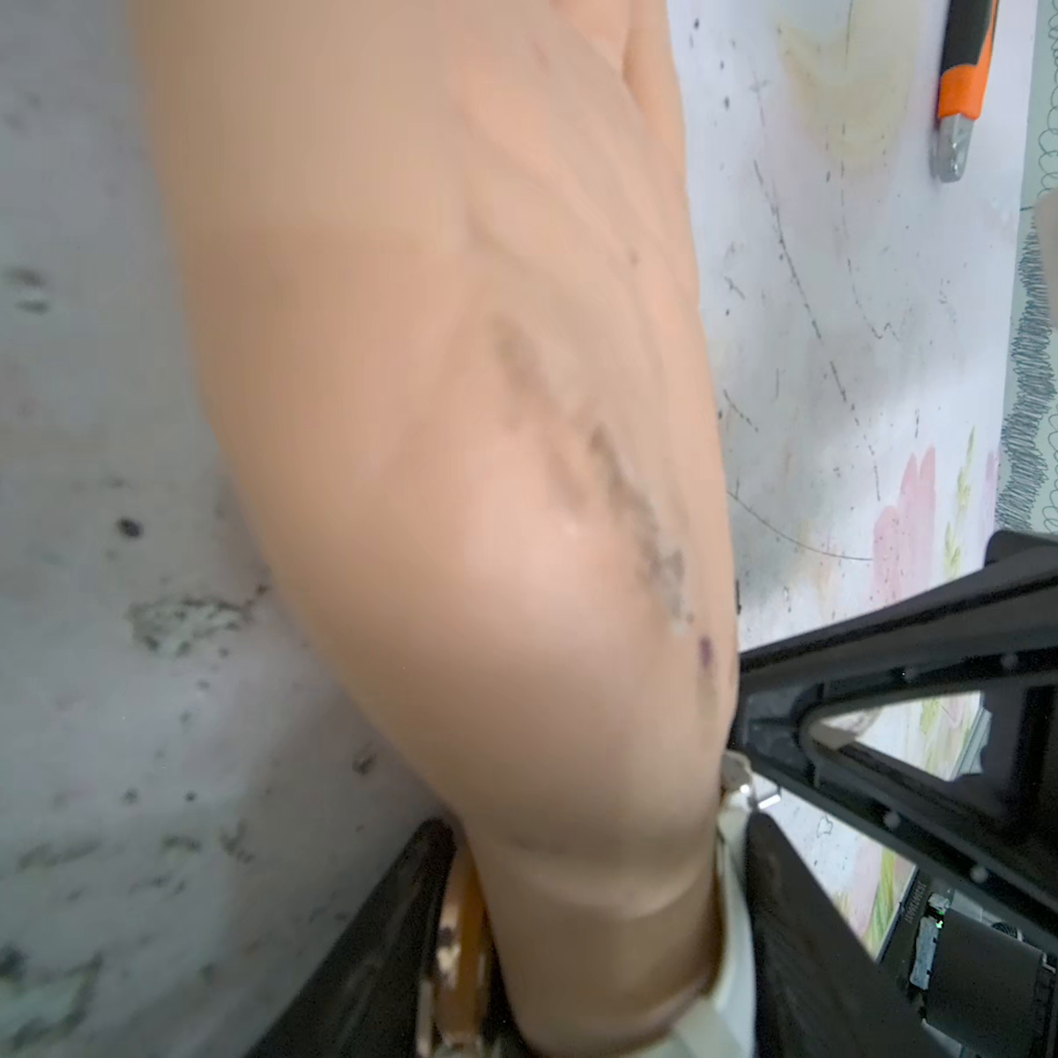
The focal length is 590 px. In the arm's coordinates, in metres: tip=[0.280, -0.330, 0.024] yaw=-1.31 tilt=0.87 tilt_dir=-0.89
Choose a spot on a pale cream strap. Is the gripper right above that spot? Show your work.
Pale cream strap: at (739, 953)
Going straight down, the gripper lands at: (540, 815)
Error right in the picture ≈ -0.004 m
Error up in the picture ≈ 0.003 m
Picture right, in the arm's axes = (cos(yaw), sin(yaw)) = (cos(-1.31), sin(-1.31)) = (0.258, -0.966)
Picture up, in the arm's axes = (-sin(yaw), cos(yaw)) = (0.966, 0.258)
Move = error right × picture right + error up × picture up = -0.004 × (0.258, -0.966) + 0.003 × (0.966, 0.258) = (0.002, 0.005) m
Goal = tip + move = (0.280, -0.330) + (0.002, 0.005) = (0.282, -0.325) m
Distance to move = √(0.002² + 0.005²) = 0.005 m
Lined up (within 0.02 m)? 0.005 < 0.02, so yes
